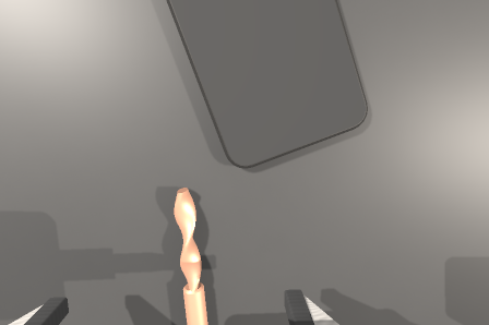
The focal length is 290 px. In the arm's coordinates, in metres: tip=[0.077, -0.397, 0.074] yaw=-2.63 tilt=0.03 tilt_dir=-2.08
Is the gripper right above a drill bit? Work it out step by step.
Drill bit: at (191, 266)
Going straight down, the gripper lands at: (185, 271)
Offset right in the image ≈ 0.004 m
Offset up in the image ≈ 0.003 m
Image right, in the arm's axes = (cos(yaw), sin(yaw)) = (cos(-2.63), sin(-2.63)) = (-0.872, -0.490)
Image up, in the arm's axes = (-sin(yaw), cos(yaw)) = (0.490, -0.872)
Move = offset right · image right + offset up · image up = 0.004 · (-0.872, -0.490) + 0.003 · (0.490, -0.872) = (-0.002, -0.005) m
New position = tip + move = (0.077, -0.397) + (-0.002, -0.005) = (0.075, -0.402) m
Distance to move = √((-0.002)² + (-0.005)²) = 0.005 m
Lined up (within 0.02 m)? 0.005 < 0.02, so yes
